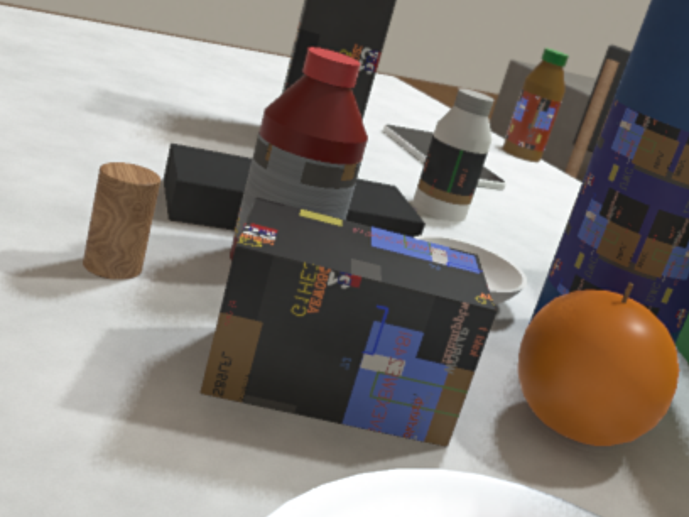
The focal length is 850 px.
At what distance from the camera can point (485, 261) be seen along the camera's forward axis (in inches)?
22.89

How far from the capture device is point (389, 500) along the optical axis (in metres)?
0.313

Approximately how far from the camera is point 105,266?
17.78 inches

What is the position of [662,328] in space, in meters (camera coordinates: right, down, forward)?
(0.155, 0.034, 0.401)

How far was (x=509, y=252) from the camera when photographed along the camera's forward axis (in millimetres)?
663

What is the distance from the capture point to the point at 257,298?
14.18 inches

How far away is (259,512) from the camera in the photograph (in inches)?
12.52

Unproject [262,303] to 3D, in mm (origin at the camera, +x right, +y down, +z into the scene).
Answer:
(-33, 18, 361)

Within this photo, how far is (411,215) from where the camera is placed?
0.592 metres

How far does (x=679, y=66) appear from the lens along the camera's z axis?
425 millimetres

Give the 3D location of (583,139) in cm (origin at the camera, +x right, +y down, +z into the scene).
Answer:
(52.9, -26.4, 183.1)

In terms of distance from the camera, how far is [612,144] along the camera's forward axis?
18.18 inches
